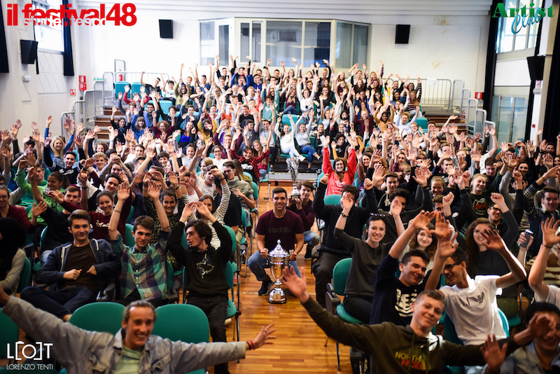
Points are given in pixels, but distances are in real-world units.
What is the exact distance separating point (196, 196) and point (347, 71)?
397 inches

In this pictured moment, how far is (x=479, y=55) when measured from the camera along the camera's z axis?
13.5 meters

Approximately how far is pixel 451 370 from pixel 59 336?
2.13 m

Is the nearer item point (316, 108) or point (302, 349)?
point (302, 349)

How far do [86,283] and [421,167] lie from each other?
122 inches

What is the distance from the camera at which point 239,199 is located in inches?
193

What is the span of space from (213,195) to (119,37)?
35.3ft

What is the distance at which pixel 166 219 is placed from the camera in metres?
3.41

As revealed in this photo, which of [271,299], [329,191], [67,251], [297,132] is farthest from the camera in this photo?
[297,132]

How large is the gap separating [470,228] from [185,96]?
7727mm

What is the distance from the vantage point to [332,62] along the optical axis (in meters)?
13.1

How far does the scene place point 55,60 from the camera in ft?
39.4

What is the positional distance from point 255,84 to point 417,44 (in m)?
5.92

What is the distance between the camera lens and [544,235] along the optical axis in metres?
2.61

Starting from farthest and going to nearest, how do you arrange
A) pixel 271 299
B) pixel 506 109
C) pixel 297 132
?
pixel 506 109 > pixel 297 132 > pixel 271 299

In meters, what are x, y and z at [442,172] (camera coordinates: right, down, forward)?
(2.16, -0.19, 5.89)

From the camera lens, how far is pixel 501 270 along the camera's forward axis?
3.38 m

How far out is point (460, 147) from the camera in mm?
7008

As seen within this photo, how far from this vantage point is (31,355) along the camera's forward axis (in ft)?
8.92

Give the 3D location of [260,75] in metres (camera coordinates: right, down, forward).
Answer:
(-0.47, -2.69, 10.74)

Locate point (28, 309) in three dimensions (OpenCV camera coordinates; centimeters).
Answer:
(-115, 56, 203)

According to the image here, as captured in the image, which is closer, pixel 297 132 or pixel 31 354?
pixel 31 354

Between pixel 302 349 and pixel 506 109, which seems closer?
pixel 302 349
